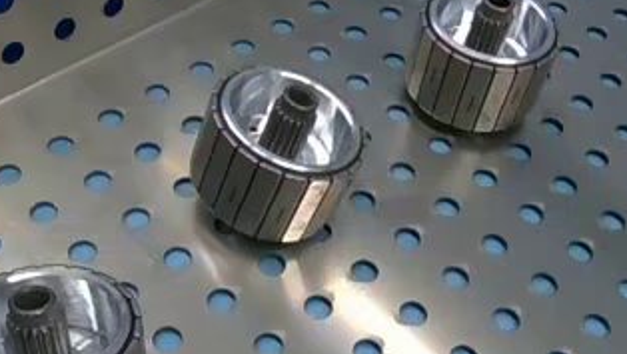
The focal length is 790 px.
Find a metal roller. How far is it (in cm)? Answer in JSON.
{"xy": [480, 63], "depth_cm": 21.6}
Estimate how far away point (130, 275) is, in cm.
19.1
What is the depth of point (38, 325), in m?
0.145
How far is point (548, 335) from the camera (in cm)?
19.7
